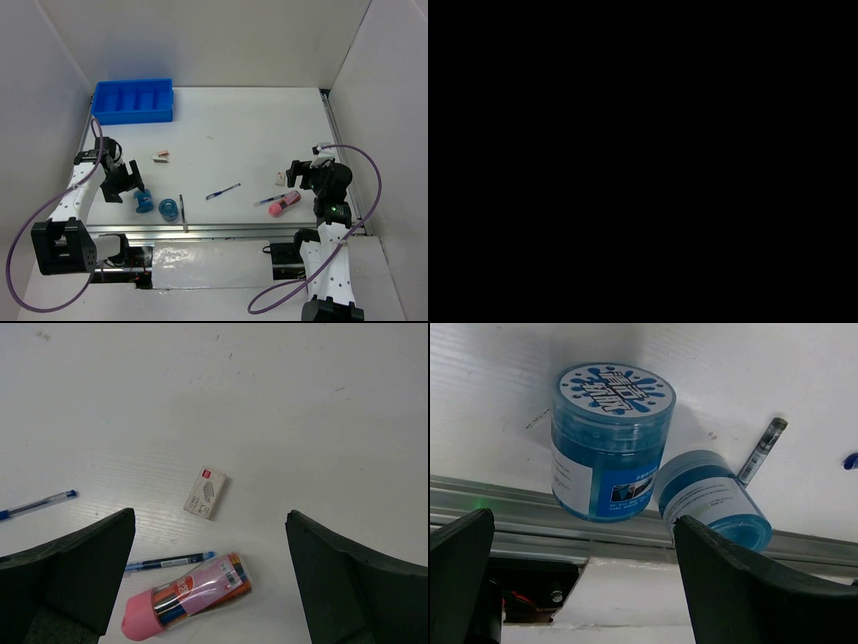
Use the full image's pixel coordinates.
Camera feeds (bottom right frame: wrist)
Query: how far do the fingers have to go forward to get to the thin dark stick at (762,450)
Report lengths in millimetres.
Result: Roughly 102mm ahead of the tips.
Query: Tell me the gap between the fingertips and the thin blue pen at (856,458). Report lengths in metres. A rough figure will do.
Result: Looks like 0.28m.
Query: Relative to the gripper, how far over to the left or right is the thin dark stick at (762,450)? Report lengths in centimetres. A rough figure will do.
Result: Roughly 14cm to the right.
